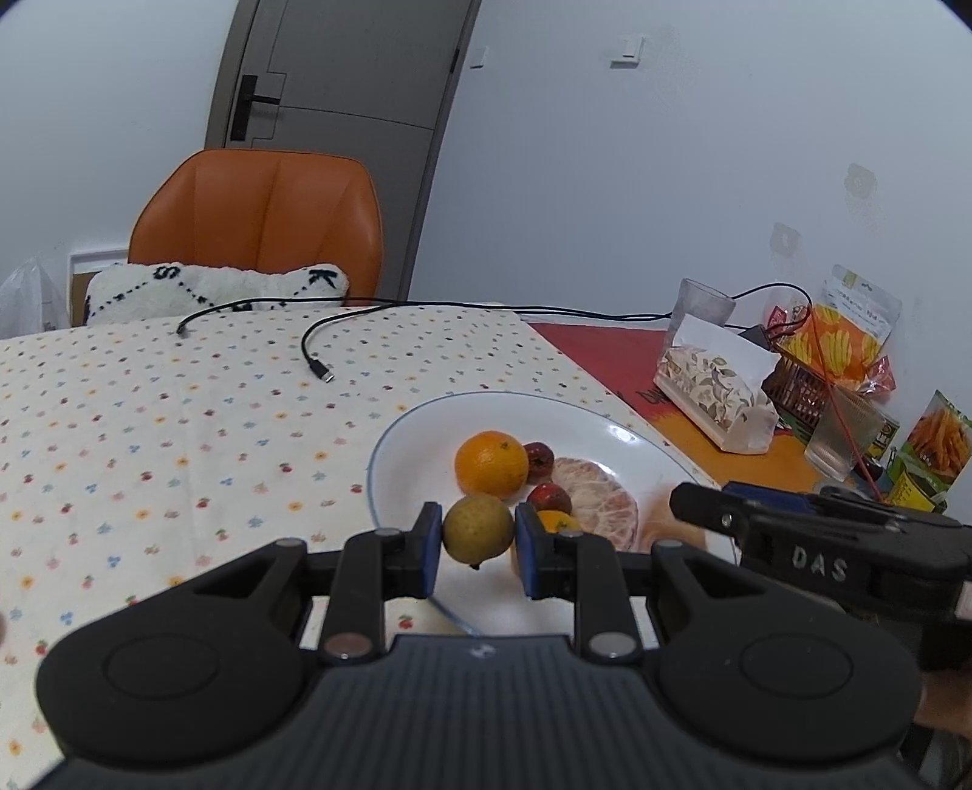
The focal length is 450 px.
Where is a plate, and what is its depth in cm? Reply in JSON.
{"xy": [410, 467], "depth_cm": 24.3}
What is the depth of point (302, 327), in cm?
42.1
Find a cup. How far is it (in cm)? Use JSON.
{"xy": [828, 451], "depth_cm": 44.9}
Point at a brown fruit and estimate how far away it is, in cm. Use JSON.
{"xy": [548, 494], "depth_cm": 24.5}
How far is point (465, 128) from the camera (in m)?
1.430
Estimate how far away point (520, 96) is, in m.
1.181
